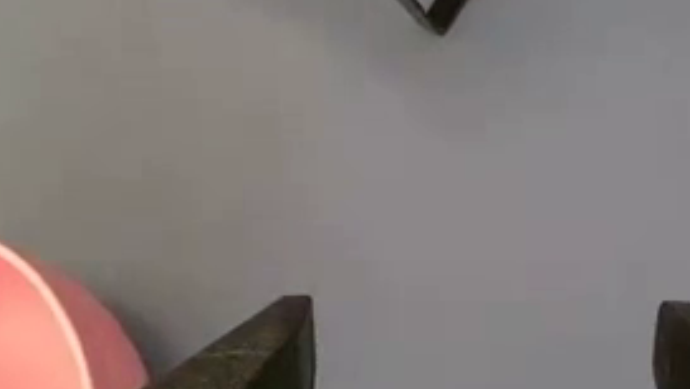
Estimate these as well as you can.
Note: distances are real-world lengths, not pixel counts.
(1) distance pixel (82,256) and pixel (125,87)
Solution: Close to 7.5cm.
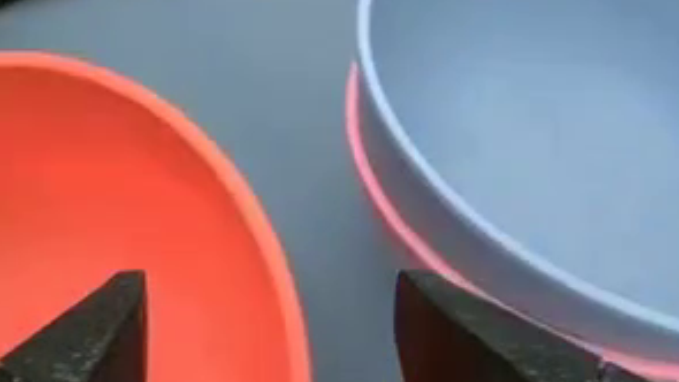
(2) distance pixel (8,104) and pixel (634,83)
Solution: Close to 21.9cm.
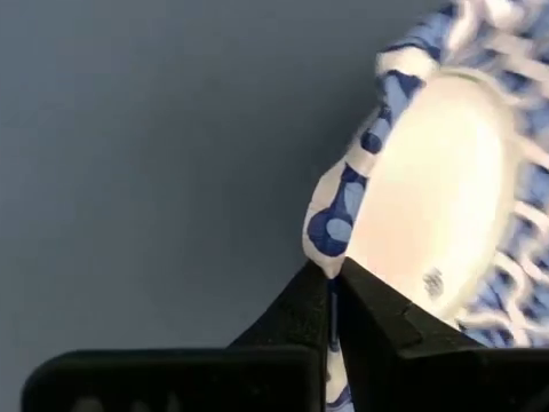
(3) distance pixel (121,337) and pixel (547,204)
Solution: Close to 18.5cm.
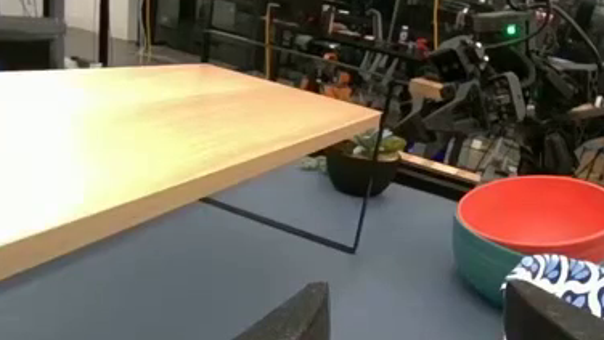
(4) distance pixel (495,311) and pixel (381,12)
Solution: Close to 336.2cm.
